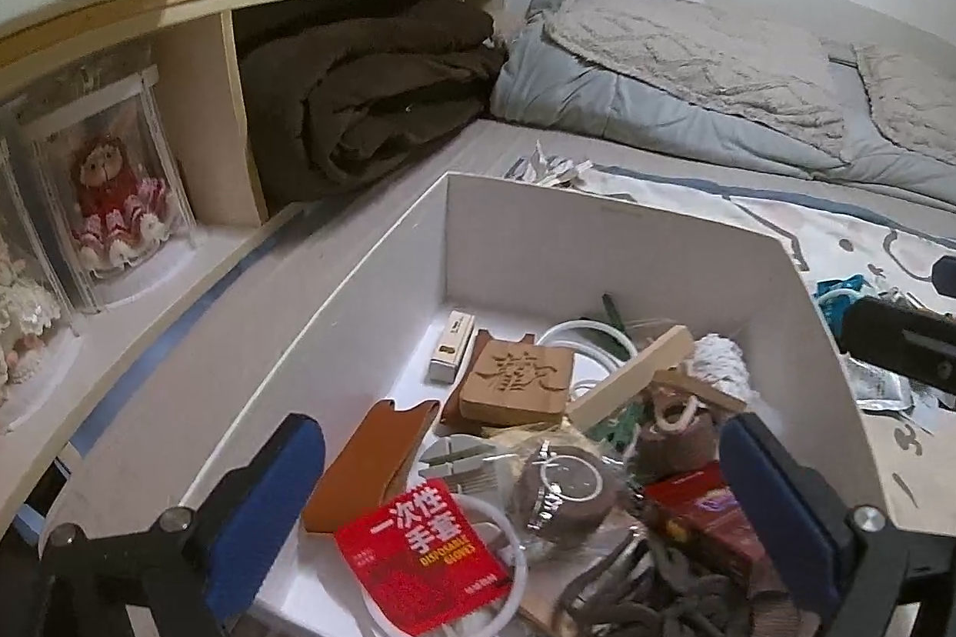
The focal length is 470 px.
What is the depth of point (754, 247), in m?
0.32
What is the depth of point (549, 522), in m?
0.19
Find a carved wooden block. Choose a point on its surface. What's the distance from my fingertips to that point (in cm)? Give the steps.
Where the fingertips would meet: pixel (517, 408), depth ≈ 13.1 cm
Carved wooden block: pixel (519, 376), depth ≈ 29.7 cm
Ahead = object depth − fingertip depth = 29.7 − 13.1 = 16.6 cm
Right of the fingertips ≈ 0.1 cm
Down from the fingertips ≈ 2.3 cm
Distance = √(ahead² + right² + down²) = √(16.6² + 0.1² + 2.3²) = 16.8 cm
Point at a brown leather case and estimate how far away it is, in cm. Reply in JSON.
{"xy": [369, 468], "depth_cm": 22.3}
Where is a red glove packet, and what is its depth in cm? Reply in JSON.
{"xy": [423, 553], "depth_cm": 18.2}
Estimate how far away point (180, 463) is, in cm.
26.0
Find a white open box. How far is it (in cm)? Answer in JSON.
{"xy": [623, 249], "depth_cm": 35.0}
